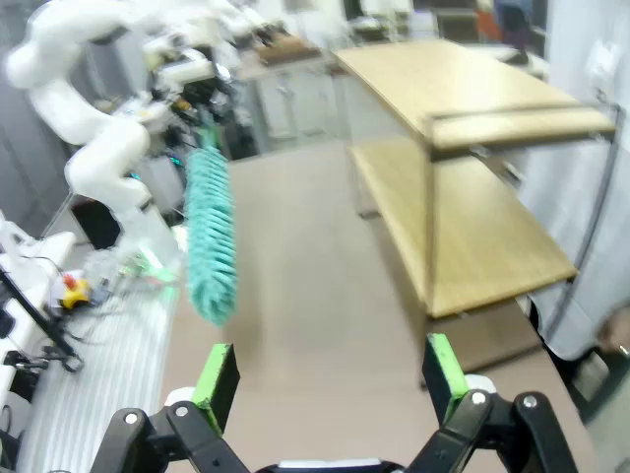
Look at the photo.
1. In three-dimensional space, how far apart are pixel (520, 16) and pixel (378, 177)?
A) 1.72 m
B) 2.80 m
C) 7.44 m
D) 4.56 m
D
2. How far is pixel (276, 366) from where the picture was taken?
A) 0.73 m
B) 1.04 m
C) 0.51 m
D) 1.49 m
C
3. What's the distance from my viewpoint to pixel (470, 26)?
A) 2.40 m
B) 9.48 m
C) 4.76 m
C
4. Estimate the distance from the camera to pixel (378, 177).
A) 0.55 m
B) 0.97 m
A
5. What distance is pixel (520, 16) from the camera at?
A) 4.55 m
B) 3.24 m
C) 6.38 m
D) 2.31 m
B
6. From the camera's point of view, how much farther is pixel (260, 30) than pixel (570, 263)?
A) 0.91 m
B) 1.57 m
C) 0.53 m
B
7. distance camera pixel (96, 229)
A) 3.87 m
B) 1.22 m
C) 6.91 m
D) 2.17 m
D
8. What's the spatial distance between pixel (260, 30) and pixel (96, 229)?
A) 1.73 m
B) 0.83 m
C) 3.59 m
D) 0.40 m
A
